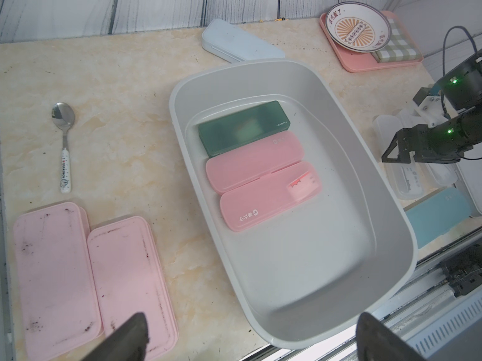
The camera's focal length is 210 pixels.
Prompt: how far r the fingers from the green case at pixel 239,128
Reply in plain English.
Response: Approximately 15.1 inches.

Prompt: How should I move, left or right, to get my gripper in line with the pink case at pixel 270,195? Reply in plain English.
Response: Easy: right.

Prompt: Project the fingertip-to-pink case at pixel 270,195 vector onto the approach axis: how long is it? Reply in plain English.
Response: Looks like 11.9 inches.

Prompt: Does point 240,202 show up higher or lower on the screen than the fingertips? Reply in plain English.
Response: Point 240,202 is higher in the image.

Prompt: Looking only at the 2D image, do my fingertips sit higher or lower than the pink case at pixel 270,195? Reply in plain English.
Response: In the 2D image, the fingertips appear lower than the pink case at pixel 270,195.

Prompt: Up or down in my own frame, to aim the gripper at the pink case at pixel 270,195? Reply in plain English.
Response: You'd move down.

